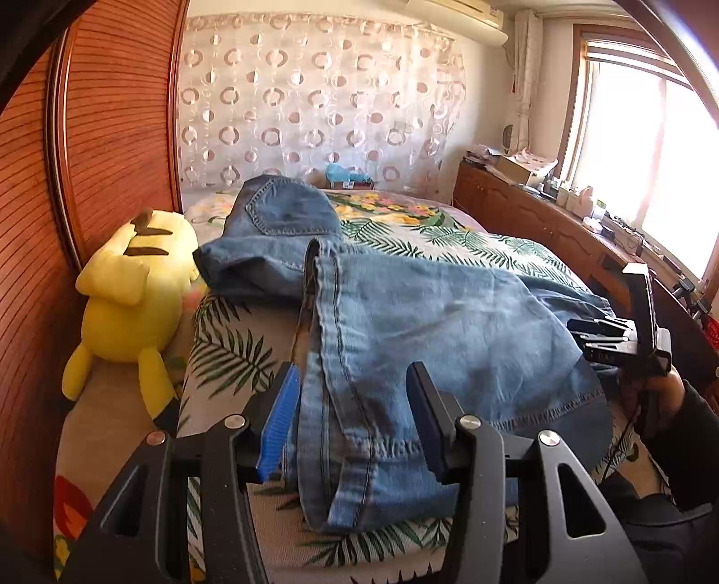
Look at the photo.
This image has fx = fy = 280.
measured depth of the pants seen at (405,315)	228 millimetres
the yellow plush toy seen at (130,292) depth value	340 millimetres
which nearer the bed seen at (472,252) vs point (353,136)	The bed seen at (472,252)
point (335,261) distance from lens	235 millimetres
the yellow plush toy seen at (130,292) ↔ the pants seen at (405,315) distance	413 millimetres
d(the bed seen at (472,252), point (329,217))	259 millimetres
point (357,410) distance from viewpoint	158 millimetres
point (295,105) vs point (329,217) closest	Point (329,217)
